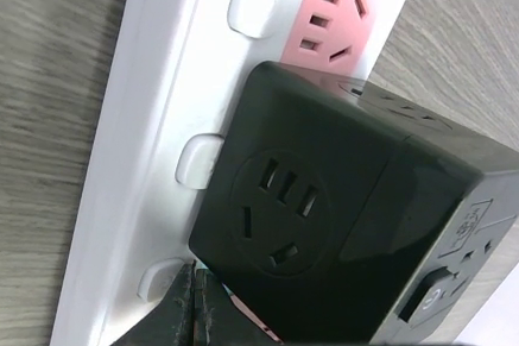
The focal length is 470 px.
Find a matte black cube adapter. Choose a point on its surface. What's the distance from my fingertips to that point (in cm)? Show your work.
Where the fingertips would meet: at (196, 271), depth ≈ 14.9 cm
Matte black cube adapter: at (354, 211), depth ≈ 9.7 cm
Forward = object depth - fingertip depth = 9.7 - 14.9 = -5.2 cm
Right of the fingertips ≈ 3.4 cm
Down from the fingertips ≈ -1.9 cm
Total distance = √(forward² + right² + down²) = √((-5.2)² + 3.4² + (-1.9)²) = 6.5 cm
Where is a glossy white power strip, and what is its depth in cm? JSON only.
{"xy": [179, 68], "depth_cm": 10.5}
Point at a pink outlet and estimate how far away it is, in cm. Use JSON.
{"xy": [330, 32], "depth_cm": 12.8}
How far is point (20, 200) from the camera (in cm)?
13.4
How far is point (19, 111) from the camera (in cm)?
11.9
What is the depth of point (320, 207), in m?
0.103
